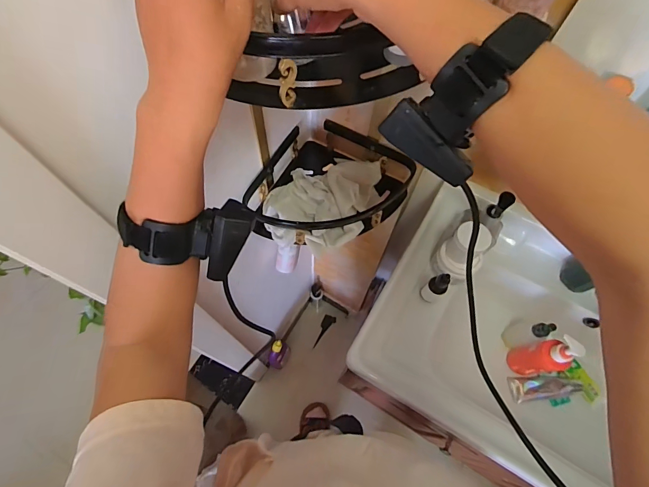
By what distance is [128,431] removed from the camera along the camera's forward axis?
0.854 ft

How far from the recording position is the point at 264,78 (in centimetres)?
36.8

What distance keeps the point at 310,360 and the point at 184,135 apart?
1317mm

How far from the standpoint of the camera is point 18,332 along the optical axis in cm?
153.8

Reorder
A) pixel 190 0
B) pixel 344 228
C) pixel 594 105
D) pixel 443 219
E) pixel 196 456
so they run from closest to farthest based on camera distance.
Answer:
pixel 594 105 < pixel 190 0 < pixel 196 456 < pixel 344 228 < pixel 443 219

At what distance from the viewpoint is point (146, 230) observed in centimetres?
26.9

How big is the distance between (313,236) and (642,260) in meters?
0.456

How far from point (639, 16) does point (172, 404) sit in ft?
2.197

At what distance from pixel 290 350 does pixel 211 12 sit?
1.350 m

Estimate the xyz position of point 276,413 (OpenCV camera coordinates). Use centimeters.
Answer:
(-17.8, 62.6, 134.5)

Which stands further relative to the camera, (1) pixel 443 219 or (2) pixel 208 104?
(1) pixel 443 219

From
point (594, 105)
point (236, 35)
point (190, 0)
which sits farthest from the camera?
point (236, 35)

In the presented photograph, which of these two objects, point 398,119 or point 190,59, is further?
point 398,119

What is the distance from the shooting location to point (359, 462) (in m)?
0.309

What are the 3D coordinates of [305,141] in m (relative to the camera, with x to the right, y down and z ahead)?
(-0.037, -0.195, 0.701)

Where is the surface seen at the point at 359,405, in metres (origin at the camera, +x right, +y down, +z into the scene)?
(0.130, 0.609, 1.395)

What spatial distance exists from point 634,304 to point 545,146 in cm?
8.8

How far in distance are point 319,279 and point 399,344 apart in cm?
67.0

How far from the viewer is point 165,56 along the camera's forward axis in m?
0.224

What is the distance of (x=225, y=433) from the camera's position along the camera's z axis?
128.1cm

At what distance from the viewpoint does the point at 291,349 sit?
144.8cm

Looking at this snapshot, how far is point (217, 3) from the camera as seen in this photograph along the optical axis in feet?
0.726

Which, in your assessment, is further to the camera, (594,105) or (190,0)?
(190,0)
